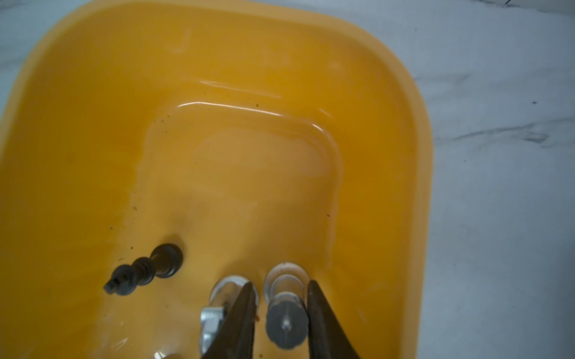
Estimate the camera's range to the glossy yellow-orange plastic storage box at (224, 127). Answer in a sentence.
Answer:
It's 5.5 in away.
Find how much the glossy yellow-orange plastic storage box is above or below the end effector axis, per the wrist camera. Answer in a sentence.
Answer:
That's 2.2 in up, gripper frame.
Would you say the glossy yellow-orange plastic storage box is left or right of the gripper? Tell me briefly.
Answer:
Left!
